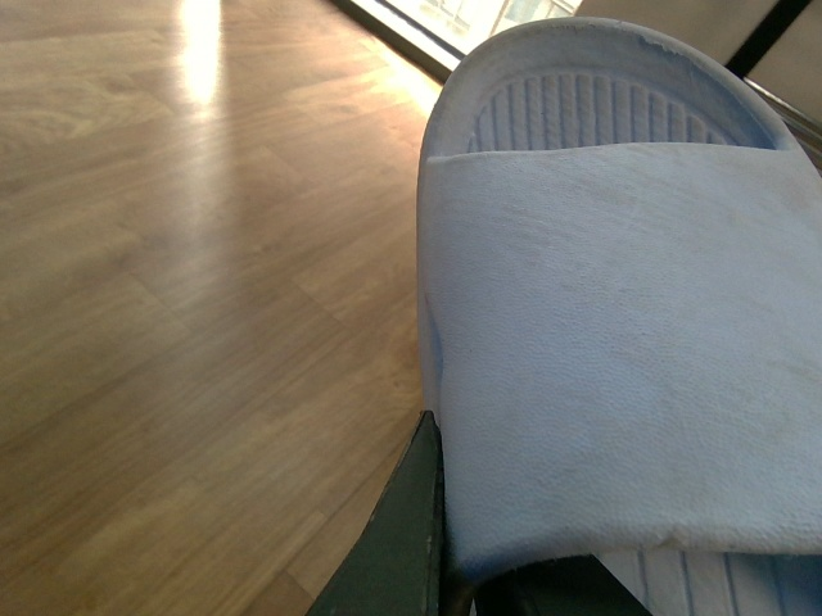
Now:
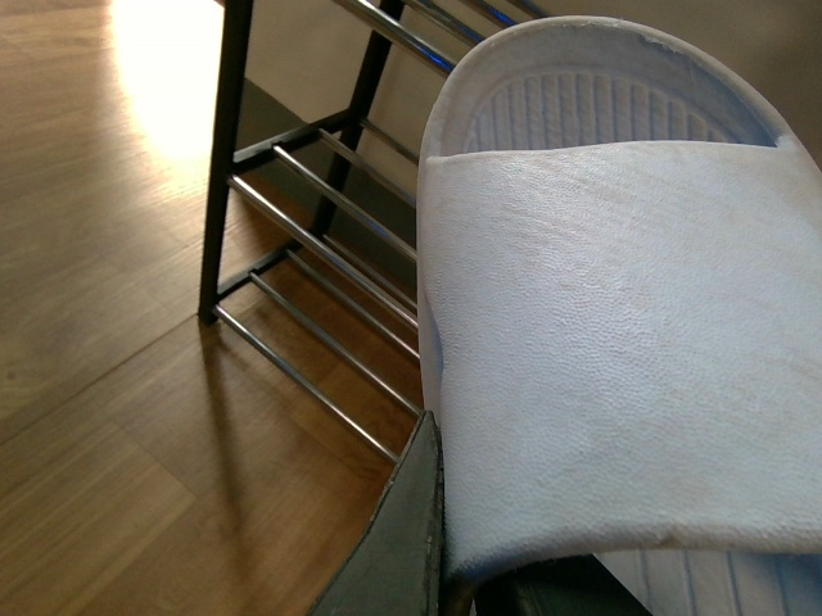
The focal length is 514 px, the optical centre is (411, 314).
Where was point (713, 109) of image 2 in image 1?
moved
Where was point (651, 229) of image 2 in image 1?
moved
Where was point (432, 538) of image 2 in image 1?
on the gripper
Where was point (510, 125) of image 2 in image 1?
moved
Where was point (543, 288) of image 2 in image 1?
moved
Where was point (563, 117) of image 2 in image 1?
moved
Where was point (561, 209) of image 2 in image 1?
moved
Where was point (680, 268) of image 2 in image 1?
moved
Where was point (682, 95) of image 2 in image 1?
moved
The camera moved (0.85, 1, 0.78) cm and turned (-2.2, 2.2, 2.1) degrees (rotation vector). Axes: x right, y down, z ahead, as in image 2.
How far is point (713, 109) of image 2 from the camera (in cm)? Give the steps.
In image 1: it moved, so can't triangulate
Depth ~ 13.5 cm
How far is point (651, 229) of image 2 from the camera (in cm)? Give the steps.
In image 1: it moved, so can't triangulate
Depth ~ 8.4 cm
